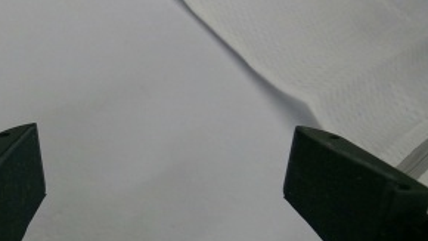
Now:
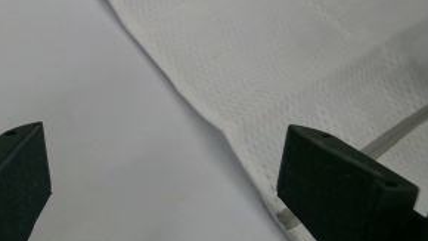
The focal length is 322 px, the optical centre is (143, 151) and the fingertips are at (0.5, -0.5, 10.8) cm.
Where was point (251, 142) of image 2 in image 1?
[334, 116]
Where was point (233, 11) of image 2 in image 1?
out of view
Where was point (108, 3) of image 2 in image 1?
out of view
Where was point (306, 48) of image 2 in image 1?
[370, 30]
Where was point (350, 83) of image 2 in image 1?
[421, 63]
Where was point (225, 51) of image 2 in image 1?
[290, 31]
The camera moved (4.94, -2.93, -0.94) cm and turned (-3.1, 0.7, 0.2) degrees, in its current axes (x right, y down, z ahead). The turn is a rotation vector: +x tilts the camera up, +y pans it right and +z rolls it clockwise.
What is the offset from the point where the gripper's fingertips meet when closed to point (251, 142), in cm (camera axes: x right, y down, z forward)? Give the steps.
In image 1: (334, 116)
Lens distortion: small
Without the rotation = (334, 116) rotated by (3.1, -0.7, -0.2) degrees = (330, 98)
Shift in x = 330 - 251 = 79 px
Pixels from centre = 330 - 143 = 187 px
Depth = (focal length · move right - pixels from centre · move ahead) / shift = (322 · 4.94 - 187 · (-0.94)) / 79 = (1590.68 - (-175.78)) / 79 = 1766.46 / 79 = 22.4 cm
Right of the camera = (x - centre x) · depth / focal length = (251 - 143) · 22.4 / 322 = 7.5 cm
Down from the camera = (y - centre y) · depth / focal length = (142 - 151) · 22.4 / 322 = -0.6 cm
Offset = (right, down, depth) - fingertips = (7.5, -0.6, 22.4) - (0.5, -0.5, 10.8) = (7.0, -0.1, 11.6) cm
Is that point where the fingertips would close? no
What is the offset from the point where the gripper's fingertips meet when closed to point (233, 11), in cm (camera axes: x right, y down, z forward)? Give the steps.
In image 1: out of view, so can't triangulate
Estimated depth ≈ 29.6 cm
Right of the camera ≈ 8.4 cm
Down from the camera ≈ -13.0 cm
Offset = (right, down, depth) - fingertips = (8.4, -13.0, 29.6) - (0.5, -0.5, 10.8) = (7.9, -12.5, 18.8) cm
Is that point where the fingertips would close? no
